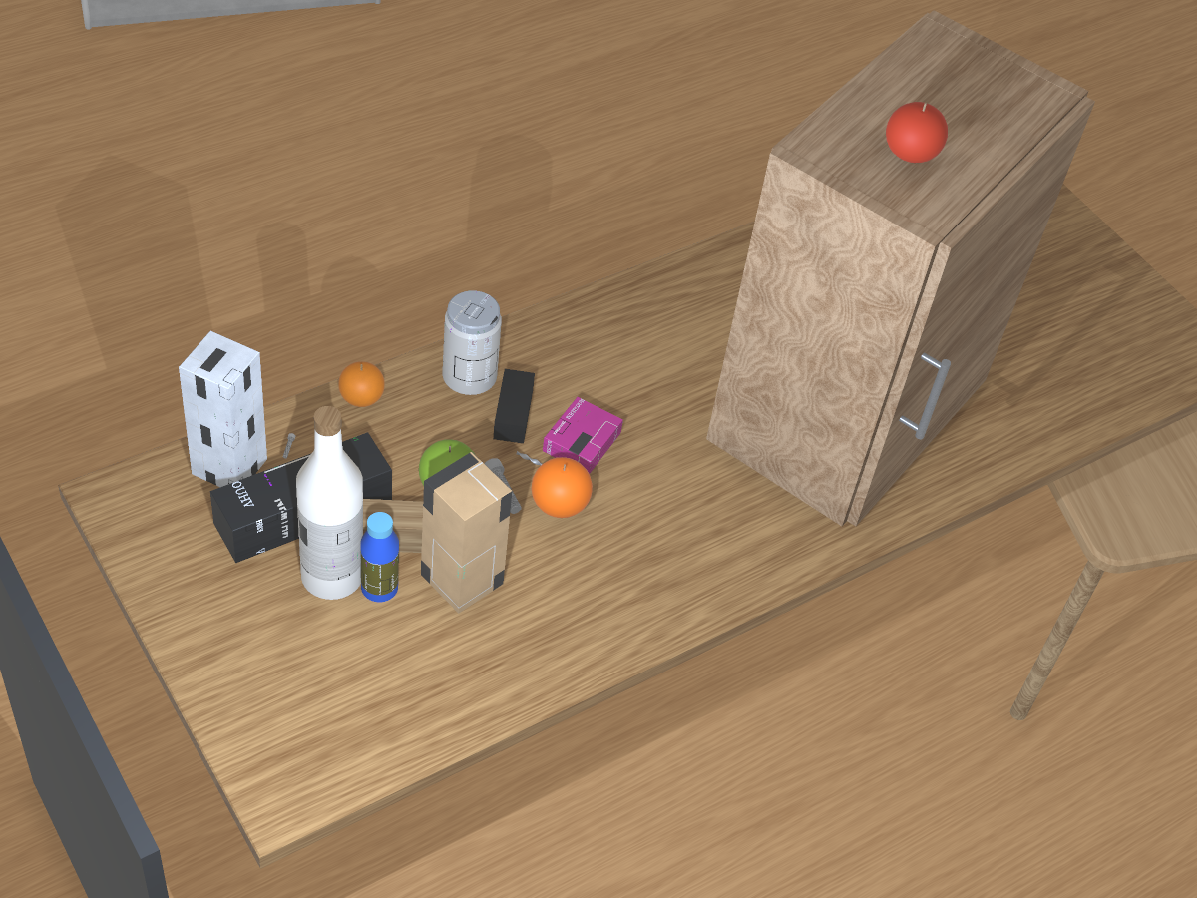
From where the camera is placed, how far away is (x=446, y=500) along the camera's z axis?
6.843ft

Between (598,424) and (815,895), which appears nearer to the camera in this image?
(598,424)

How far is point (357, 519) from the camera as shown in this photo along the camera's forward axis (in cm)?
211.9

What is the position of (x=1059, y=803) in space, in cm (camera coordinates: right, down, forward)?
(73.6, 56.6, 289.8)

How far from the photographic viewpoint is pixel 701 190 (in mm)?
3732

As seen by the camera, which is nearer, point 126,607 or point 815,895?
point 126,607

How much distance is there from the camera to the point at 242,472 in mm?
2280

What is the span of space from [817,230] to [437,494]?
52.9cm

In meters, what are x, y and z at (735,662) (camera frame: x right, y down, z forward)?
(0.227, 0.353, 3.009)

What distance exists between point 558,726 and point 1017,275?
106.0cm

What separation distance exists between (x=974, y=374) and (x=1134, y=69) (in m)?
1.972

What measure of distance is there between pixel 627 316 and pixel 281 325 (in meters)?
1.040

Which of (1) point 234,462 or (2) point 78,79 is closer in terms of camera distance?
(1) point 234,462

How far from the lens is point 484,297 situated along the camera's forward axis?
93.33 inches

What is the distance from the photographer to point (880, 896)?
276.5cm

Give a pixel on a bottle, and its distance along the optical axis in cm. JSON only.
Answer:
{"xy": [379, 559], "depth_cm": 214.7}

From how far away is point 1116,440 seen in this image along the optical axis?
2502 mm

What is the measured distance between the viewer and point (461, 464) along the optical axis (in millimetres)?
2121
